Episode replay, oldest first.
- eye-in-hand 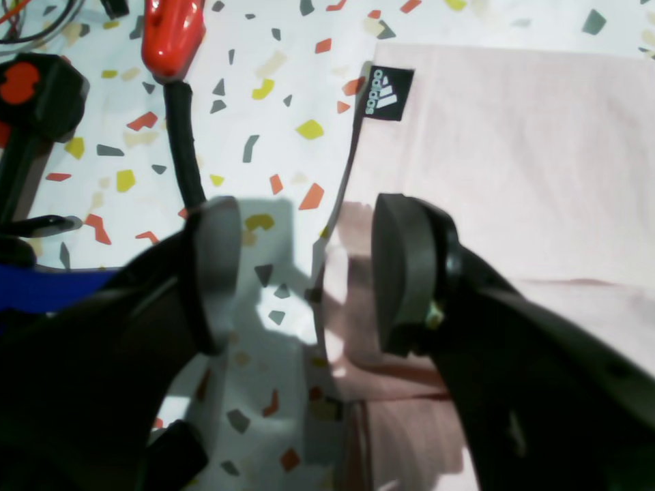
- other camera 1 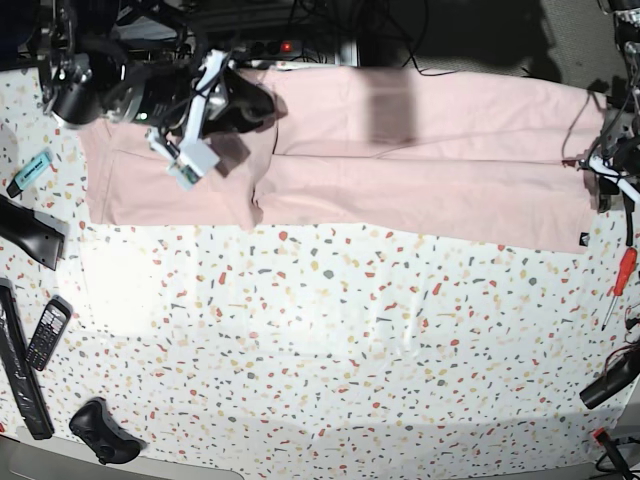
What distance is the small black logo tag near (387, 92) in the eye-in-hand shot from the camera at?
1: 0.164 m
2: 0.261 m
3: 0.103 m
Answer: 1
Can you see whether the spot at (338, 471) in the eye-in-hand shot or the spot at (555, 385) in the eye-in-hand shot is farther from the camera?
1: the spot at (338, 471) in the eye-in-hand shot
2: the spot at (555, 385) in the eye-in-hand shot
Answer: 1
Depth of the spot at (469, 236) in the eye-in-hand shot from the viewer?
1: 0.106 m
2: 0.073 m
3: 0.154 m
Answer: 3
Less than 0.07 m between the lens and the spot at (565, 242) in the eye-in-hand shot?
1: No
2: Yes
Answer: 1
